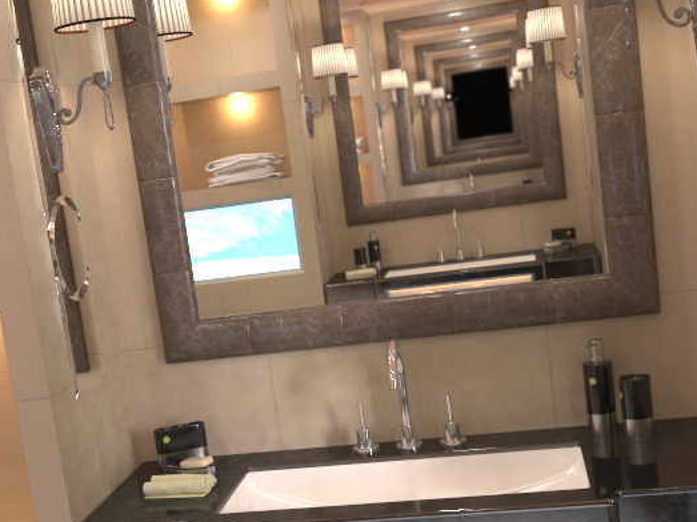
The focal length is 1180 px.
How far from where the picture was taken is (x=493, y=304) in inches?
105

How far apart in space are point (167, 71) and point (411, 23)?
1.83 feet

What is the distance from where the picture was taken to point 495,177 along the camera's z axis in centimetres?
267

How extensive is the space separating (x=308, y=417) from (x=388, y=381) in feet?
1.17

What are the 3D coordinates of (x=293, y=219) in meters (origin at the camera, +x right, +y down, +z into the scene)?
(-0.13, -0.10, 2.73)

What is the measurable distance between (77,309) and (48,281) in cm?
15

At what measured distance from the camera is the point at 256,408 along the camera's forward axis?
2.82m

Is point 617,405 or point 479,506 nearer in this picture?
point 479,506

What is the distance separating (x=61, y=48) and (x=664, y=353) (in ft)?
4.95

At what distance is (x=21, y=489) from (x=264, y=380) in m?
0.65

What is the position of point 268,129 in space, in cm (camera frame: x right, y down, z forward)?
(-18, -30, 271)

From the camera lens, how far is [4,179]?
2306mm

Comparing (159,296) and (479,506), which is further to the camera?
(159,296)

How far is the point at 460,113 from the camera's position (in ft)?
8.72

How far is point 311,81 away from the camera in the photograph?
106 inches

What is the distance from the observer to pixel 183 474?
2565 millimetres

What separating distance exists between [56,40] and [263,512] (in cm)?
115

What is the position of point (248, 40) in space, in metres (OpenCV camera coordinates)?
(-0.23, -0.49, 2.70)

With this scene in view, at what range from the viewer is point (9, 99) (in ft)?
7.68

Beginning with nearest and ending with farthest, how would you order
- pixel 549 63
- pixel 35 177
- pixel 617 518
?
pixel 617 518 < pixel 35 177 < pixel 549 63

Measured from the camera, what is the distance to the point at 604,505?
7.19 feet

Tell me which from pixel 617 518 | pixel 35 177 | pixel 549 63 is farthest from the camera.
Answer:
pixel 549 63
